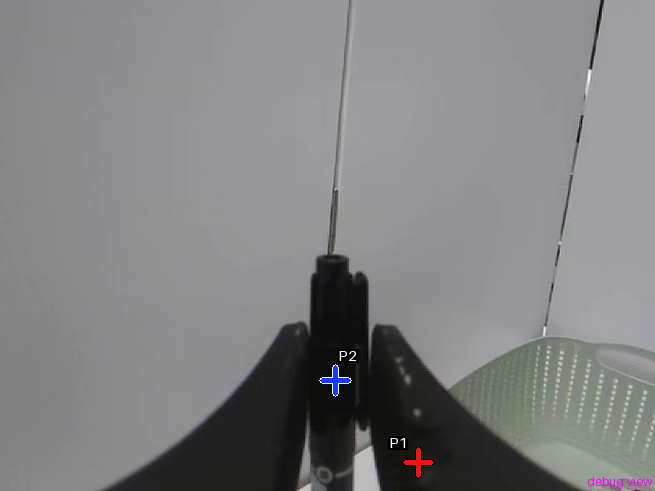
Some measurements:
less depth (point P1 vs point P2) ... point P1
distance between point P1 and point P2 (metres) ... 0.043
